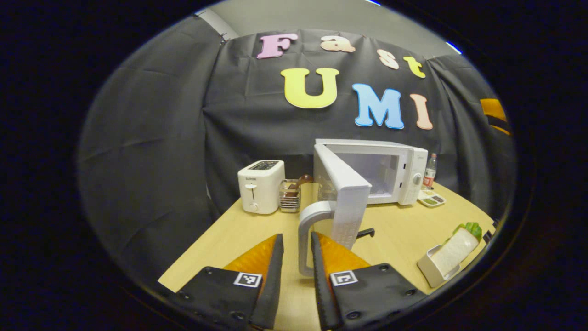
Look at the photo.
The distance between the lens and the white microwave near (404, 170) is 0.452 meters.
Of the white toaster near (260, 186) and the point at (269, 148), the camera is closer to the white toaster near (260, 186).
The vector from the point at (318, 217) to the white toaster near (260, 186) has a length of 0.364 meters.
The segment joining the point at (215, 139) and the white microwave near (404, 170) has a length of 0.999 meters.
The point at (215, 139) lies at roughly 0.796 meters from the camera.
